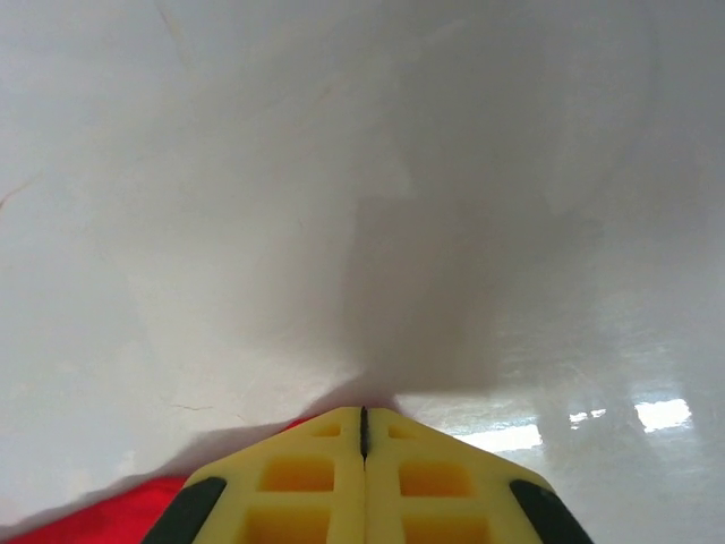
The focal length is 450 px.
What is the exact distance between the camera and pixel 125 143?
94mm

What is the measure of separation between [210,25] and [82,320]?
80 millimetres

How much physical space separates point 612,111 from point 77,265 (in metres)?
0.119

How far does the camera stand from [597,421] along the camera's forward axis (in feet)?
0.302

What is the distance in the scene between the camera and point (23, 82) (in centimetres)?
9.4

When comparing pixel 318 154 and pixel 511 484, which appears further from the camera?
pixel 318 154

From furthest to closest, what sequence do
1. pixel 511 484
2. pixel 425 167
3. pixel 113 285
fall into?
pixel 113 285 > pixel 425 167 > pixel 511 484

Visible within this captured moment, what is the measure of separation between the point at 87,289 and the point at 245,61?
6.9cm

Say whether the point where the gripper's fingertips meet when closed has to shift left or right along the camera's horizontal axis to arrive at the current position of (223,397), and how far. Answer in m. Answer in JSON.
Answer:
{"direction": "left", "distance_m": 0.036}

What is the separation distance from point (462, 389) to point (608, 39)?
0.070 m

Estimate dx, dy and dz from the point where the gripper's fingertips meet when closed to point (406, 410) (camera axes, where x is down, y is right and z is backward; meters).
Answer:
(-0.002, 0.009, -0.008)

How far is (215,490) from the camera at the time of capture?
0.060m

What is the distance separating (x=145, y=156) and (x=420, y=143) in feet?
0.190

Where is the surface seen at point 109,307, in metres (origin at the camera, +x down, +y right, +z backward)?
(0.009, -0.063, -0.110)

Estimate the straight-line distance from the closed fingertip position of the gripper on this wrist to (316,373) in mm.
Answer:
18

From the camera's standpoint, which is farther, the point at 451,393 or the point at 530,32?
the point at 451,393

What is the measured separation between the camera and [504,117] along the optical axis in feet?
0.250

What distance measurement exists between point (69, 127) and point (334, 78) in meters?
0.060

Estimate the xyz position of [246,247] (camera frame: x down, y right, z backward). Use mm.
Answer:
(-5, -25, -96)

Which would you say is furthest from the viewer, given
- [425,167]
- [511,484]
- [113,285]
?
[113,285]

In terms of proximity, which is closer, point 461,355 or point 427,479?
point 427,479

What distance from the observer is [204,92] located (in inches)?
3.39

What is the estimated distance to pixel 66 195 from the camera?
10.2cm

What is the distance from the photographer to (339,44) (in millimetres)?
78

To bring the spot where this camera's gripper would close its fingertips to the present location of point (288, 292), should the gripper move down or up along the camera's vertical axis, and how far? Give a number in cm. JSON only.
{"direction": "up", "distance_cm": 2.9}

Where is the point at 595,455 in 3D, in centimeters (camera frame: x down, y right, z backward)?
(3.9, 5.0, -9.5)

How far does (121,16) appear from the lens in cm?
8.5
